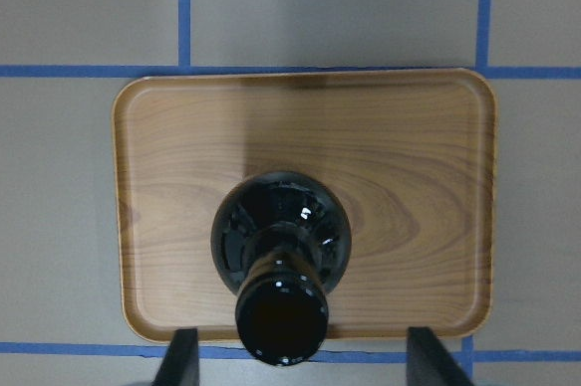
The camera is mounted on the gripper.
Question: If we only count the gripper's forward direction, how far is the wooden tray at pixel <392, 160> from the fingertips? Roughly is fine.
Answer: Roughly 0.23 metres.

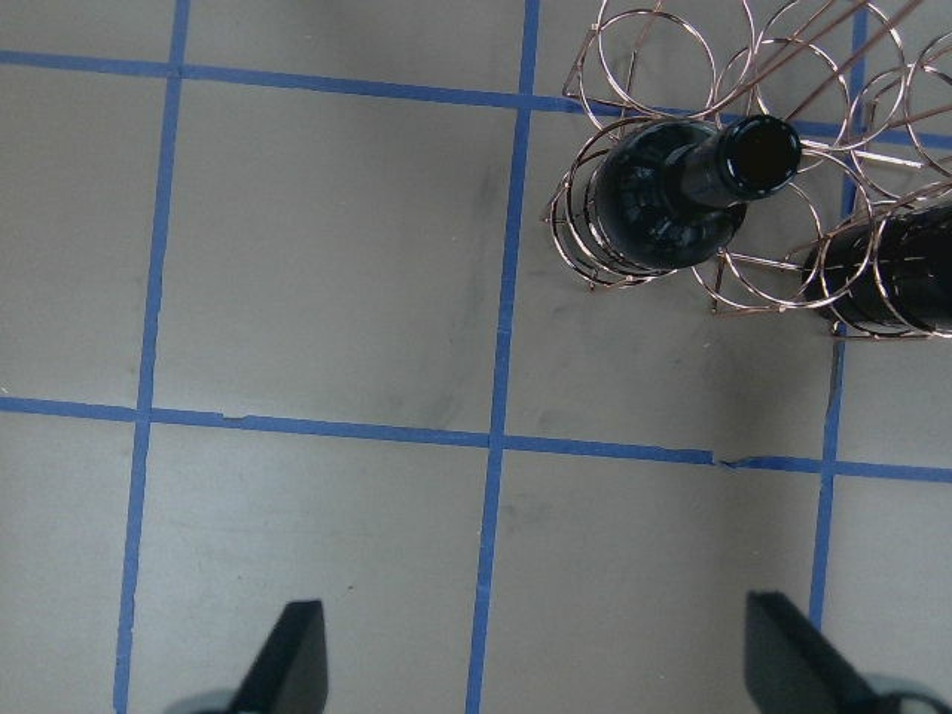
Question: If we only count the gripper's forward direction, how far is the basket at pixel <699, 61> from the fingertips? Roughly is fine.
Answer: Roughly 0.34 metres.

